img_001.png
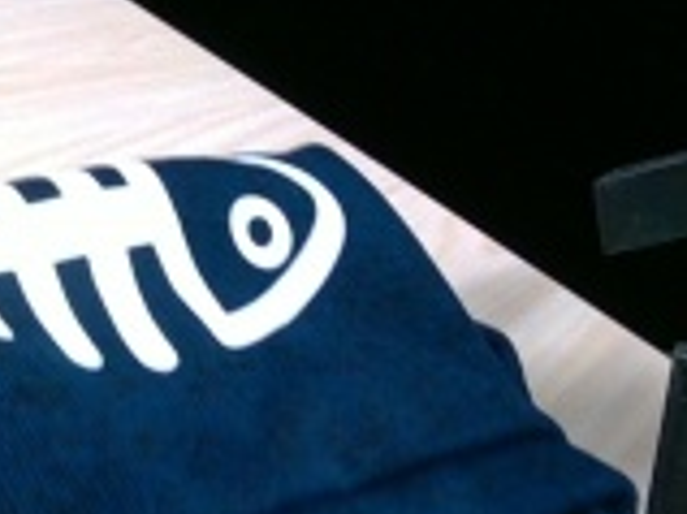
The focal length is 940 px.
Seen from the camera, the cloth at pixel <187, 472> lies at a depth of 7.2 in.
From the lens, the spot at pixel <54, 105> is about 14.7 in away.
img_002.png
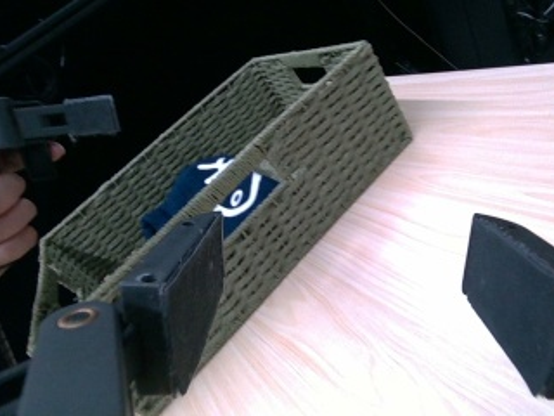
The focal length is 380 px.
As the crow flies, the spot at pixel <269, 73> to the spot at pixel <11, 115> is 16.5 in.
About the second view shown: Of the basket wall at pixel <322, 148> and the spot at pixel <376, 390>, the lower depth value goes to the spot at pixel <376, 390>.
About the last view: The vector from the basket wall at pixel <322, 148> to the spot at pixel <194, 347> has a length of 11.6 in.
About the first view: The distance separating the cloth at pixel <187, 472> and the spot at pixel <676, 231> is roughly 7.2 in.
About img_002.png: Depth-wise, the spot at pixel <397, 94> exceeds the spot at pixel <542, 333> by 17.2 in.
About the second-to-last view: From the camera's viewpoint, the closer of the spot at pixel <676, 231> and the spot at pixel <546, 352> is the spot at pixel <676, 231>.
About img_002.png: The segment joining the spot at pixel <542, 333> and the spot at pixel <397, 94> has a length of 19.1 in.
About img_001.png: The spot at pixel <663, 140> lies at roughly 46.4 in from the camera.
